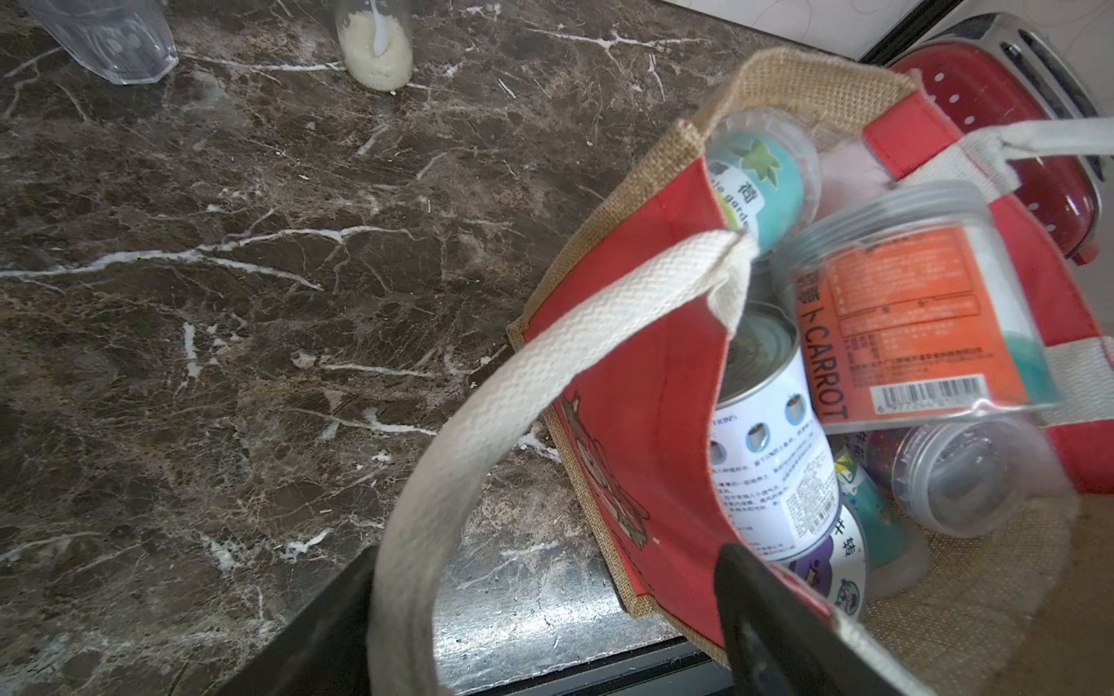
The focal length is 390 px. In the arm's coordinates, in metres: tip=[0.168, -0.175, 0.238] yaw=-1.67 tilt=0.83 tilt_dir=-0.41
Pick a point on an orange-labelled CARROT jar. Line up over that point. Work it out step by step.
Orange-labelled CARROT jar: pixel (915, 314)
Spot straight below the gripper: (457, 508)
Error right in the image ≈ 0.141 m
Error up in the image ≈ 0.075 m
Image right, in the arm's axes = (cos(yaw), sin(yaw)) = (cos(-1.67), sin(-1.67)) = (-0.099, -0.995)
Image up, in the arm's axes = (-sin(yaw), cos(yaw)) = (0.995, -0.099)
Move = error right · image right + error up · image up = 0.141 · (-0.099, -0.995) + 0.075 · (0.995, -0.099) = (0.061, -0.148) m
Goal = tip + move = (0.168, -0.175) + (0.061, -0.148) = (0.229, -0.323) m
Distance to move = √(0.061² + (-0.148)²) = 0.160 m
Already lined up (within 0.02 m)? 0.160 ≥ 0.02, so no
